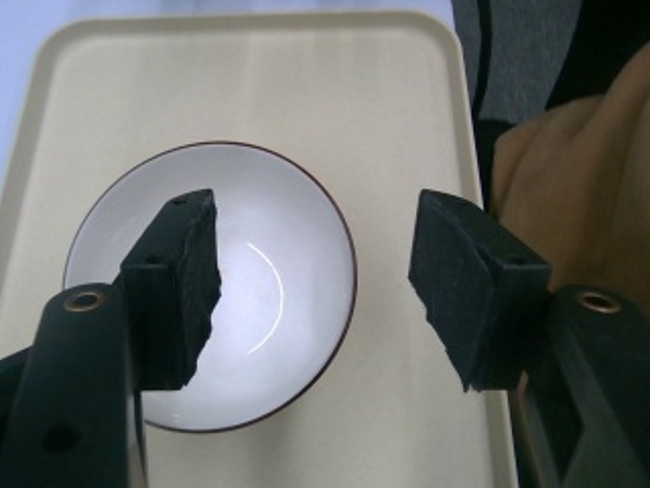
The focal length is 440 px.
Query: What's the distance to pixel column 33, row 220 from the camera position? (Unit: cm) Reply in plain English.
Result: Measured from the camera, pixel column 33, row 220 is 24.1 centimeters away.
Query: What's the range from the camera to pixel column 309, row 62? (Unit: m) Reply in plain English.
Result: Relative to the camera, pixel column 309, row 62 sits at a depth of 0.279 meters.
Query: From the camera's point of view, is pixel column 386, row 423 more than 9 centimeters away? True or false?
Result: True.
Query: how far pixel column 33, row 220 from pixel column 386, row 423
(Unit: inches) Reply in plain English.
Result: In the real scene, pixel column 33, row 220 and pixel column 386, row 423 are separated by 8.8 inches, point to point.
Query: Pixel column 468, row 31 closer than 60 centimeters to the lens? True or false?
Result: False.
